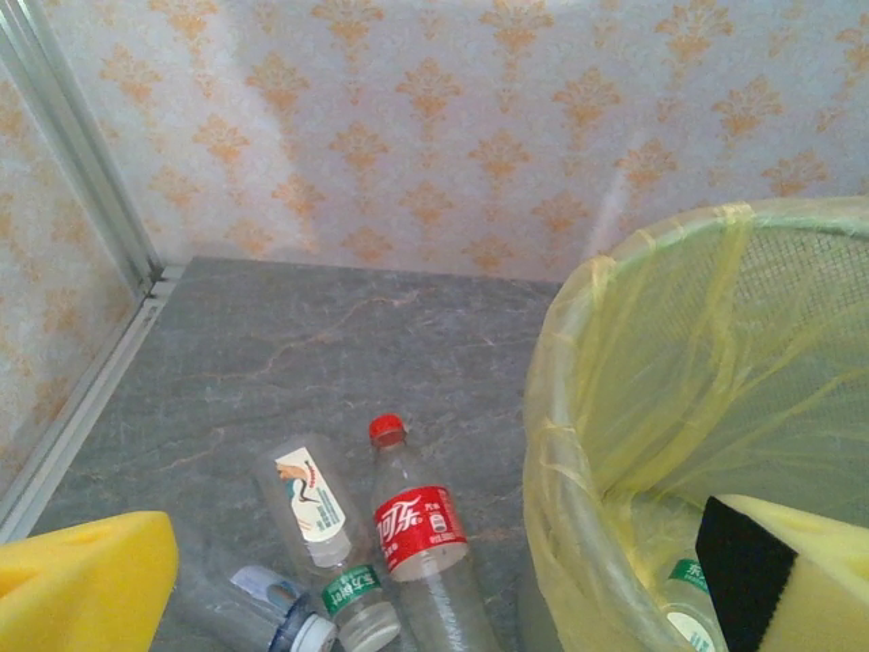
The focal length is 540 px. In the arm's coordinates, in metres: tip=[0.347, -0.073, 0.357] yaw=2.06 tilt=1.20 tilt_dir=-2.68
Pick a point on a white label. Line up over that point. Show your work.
White label: at (308, 496)
Spot straight below the gripper: below the picture
Gap right in the picture ≈ -0.081 m
Gap up in the picture ≈ 0.140 m
Picture right, in the arm's axes = (cos(yaw), sin(yaw)) = (cos(2.06), sin(2.06)) = (-0.470, 0.883)
Picture up, in the arm's axes = (-sin(yaw), cos(yaw)) = (-0.883, -0.470)
Move = gap right · picture right + gap up · picture up = -0.081 · (-0.470, 0.883) + 0.140 · (-0.883, -0.470) = (-0.086, -0.137) m
Target = tip + move = (0.347, -0.073) + (-0.086, -0.137) = (0.261, -0.210) m
Length of the move = √((-0.086)² + (-0.137)²) = 0.162 m
Lined up already (within 0.02 m)? 0.162 ≥ 0.02, so no
